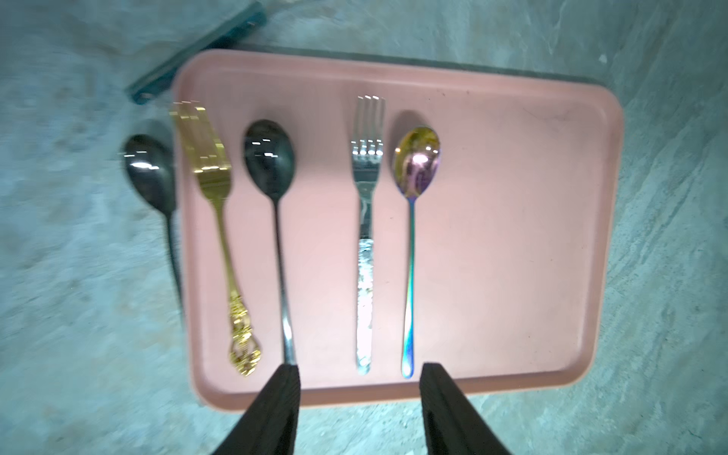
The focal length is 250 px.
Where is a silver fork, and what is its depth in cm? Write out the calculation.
Location: (366, 236)
Edges: (358, 368), (369, 95)
Apparent span = sqrt((369 - 358)^2 + (368 - 95)^2) = 273 px
Actual span: about 23.3 cm
Distance from the camera = focal length * actual span / apparent span = 250 * 23.3 / 273 = 21.3 cm
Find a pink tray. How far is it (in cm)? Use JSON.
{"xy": [512, 236], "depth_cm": 24.8}
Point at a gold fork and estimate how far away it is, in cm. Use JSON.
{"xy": [209, 158], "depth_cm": 20.5}
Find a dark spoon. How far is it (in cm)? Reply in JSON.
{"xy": [270, 158], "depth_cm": 19.6}
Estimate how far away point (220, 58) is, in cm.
20.1
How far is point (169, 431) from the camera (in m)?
0.228
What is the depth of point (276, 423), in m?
0.072
